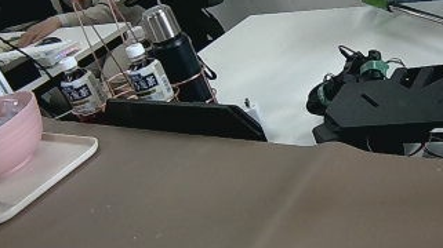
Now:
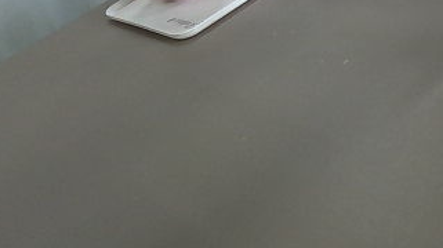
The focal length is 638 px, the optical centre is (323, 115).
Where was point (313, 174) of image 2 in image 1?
out of view
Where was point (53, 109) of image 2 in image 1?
out of view
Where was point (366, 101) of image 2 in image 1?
out of view
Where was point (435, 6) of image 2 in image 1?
[247, 165]
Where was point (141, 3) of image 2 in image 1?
out of view
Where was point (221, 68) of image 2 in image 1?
out of view
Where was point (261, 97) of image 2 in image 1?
out of view
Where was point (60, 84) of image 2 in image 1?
out of view
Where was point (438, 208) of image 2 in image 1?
out of view
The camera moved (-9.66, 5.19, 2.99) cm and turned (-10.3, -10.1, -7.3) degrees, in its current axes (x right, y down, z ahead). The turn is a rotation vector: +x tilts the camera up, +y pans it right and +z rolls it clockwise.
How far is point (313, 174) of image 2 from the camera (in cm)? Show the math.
Same point in image 1: out of view, so can't triangulate
Depth ≈ 63.5 cm
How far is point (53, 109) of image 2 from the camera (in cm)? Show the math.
Same point in image 1: out of view, so can't triangulate
Depth ≈ 95.6 cm
